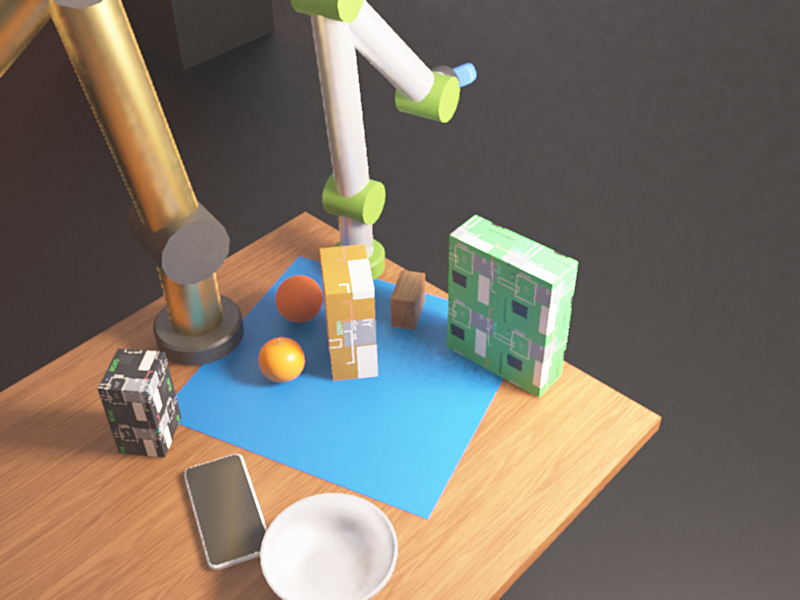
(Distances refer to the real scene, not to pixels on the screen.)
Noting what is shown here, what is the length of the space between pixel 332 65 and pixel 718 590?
122.6cm

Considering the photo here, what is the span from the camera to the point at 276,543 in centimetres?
108.9

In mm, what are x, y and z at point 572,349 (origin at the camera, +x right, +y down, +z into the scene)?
(420, 121, 2249)

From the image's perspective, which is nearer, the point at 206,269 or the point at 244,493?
the point at 244,493

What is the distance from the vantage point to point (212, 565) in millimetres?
1090

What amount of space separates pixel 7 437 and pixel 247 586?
0.42 meters

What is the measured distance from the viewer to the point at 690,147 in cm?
292.7

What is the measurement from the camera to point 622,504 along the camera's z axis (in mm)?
1904

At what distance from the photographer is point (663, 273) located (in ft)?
8.07

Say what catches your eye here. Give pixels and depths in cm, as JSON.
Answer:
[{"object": "block", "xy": [407, 300], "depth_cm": 136.3}, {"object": "ball", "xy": [299, 298], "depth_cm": 136.7}]

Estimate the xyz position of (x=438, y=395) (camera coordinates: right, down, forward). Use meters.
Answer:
(0.054, 0.134, 1.297)

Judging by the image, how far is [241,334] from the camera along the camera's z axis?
138.0 centimetres

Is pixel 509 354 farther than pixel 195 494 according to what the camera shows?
Yes

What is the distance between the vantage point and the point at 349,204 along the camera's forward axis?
1390 mm

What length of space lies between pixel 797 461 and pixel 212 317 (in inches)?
52.51

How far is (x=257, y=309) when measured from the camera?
1441 millimetres

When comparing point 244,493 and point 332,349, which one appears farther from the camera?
point 332,349

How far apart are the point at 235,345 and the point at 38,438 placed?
0.30m
